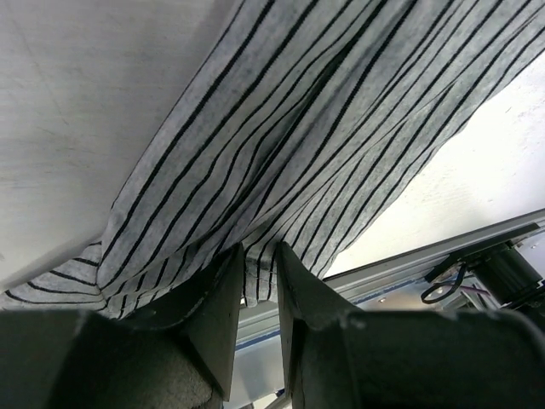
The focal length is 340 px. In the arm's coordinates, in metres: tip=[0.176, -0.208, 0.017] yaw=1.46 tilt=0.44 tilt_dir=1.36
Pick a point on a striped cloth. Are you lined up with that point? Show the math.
Striped cloth: pixel (320, 102)
Going straight down, the gripper lands at: (259, 246)
Gap right in the picture ≈ 0.022 m
Gap up in the picture ≈ 0.069 m
Picture right, in the arm's axes = (cos(yaw), sin(yaw)) = (cos(1.46), sin(1.46)) = (0.111, 0.994)
Picture up, in the arm's axes = (-sin(yaw), cos(yaw)) = (-0.994, 0.111)
Move = gap right × picture right + gap up × picture up = 0.022 × (0.111, 0.994) + 0.069 × (-0.994, 0.111) = (-0.066, 0.030) m
Goal = tip + move = (0.176, -0.208) + (-0.066, 0.030) = (0.110, -0.178) m
Distance to move = √((-0.066)² + 0.030²) = 0.072 m
Lined up (within 0.02 m)? 0.072 ≥ 0.02, so no
